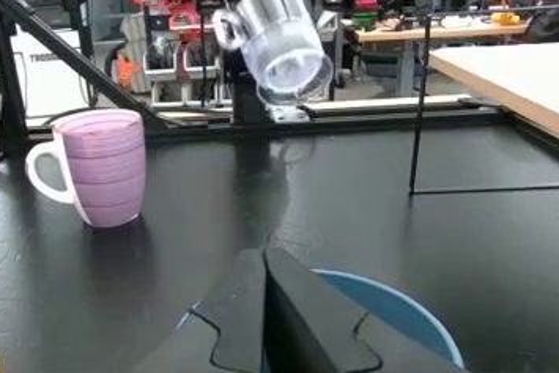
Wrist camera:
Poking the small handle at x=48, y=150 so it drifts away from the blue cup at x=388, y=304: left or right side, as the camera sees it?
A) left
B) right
B

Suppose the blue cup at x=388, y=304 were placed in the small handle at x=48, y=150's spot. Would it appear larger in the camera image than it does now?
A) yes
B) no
B

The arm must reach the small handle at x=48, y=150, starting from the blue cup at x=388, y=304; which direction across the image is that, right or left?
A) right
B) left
B

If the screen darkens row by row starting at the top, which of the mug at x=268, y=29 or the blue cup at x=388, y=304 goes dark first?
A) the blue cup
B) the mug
B

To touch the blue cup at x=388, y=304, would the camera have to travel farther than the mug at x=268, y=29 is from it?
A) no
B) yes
A

